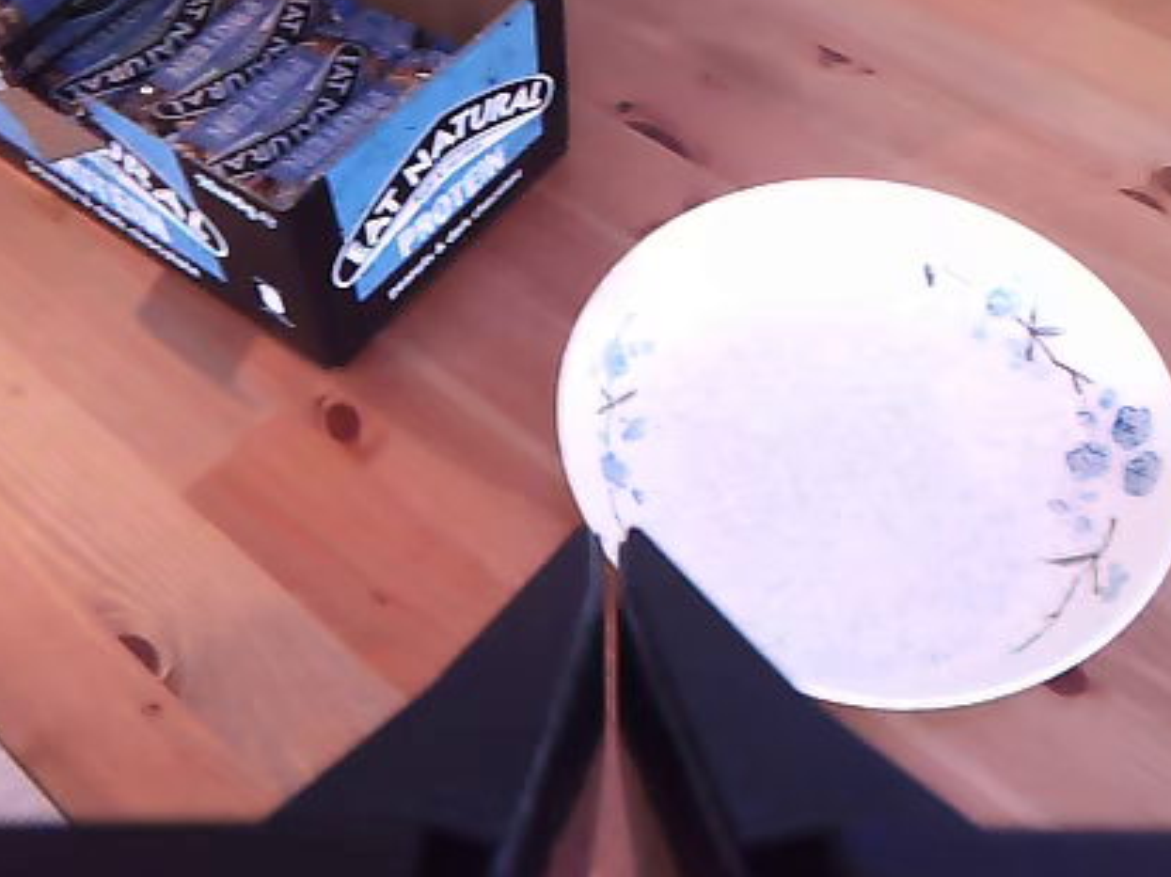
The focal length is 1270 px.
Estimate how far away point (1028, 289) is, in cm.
44.4
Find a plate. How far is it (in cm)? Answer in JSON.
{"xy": [893, 427], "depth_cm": 43.1}
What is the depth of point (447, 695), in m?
0.094
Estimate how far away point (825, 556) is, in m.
0.402
